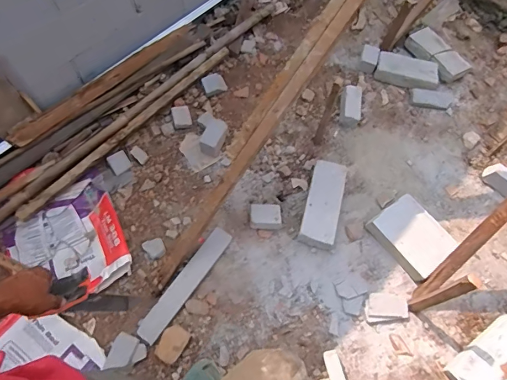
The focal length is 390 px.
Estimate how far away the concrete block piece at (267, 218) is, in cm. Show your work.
Endpoints: (249, 216), (281, 216)
Actual size: about 12.3 cm
Size in pixels = 281 - 249 = 32 px
Depth = focal length * actual size / size in pixels = 390 * 12.3 / 32 = 149.9 cm
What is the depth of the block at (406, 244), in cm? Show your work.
Endpoints: (386, 207), (439, 265)
Actual size: about 29.4 cm
Size in pixels = sqrt((439 - 386)^2 + (265 - 207)^2) = 79 px
Depth = focal length * actual size / size in pixels = 390 * 29.4 / 79 = 145.1 cm
